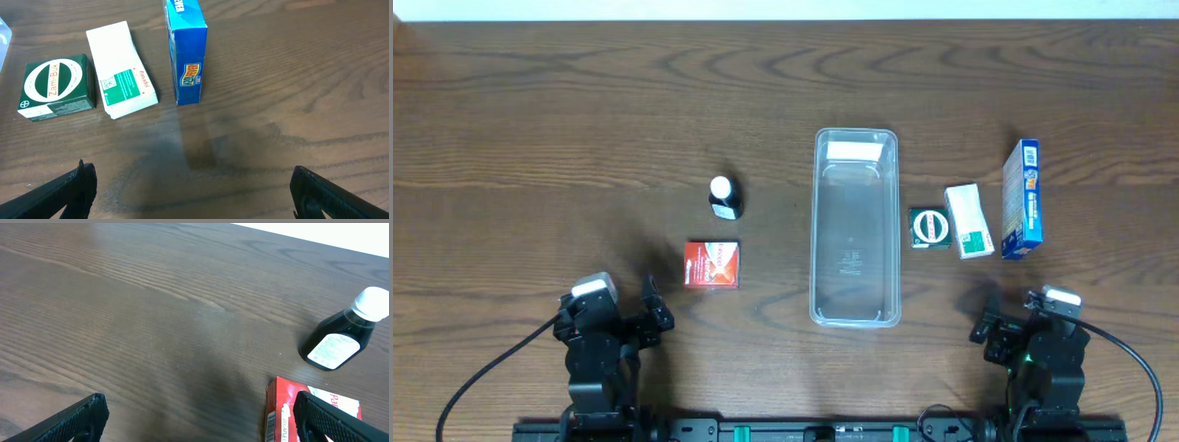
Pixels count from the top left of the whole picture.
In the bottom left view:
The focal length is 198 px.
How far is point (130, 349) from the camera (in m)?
0.25
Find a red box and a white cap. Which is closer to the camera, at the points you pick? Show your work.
Red box: pixel (290, 412), depth ≈ 8.4 cm
White cap: pixel (372, 304), depth ≈ 18.7 cm
Comparison: 8.4 < 18.7
Answer: red box
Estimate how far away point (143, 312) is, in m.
0.29
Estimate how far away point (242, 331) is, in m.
0.29
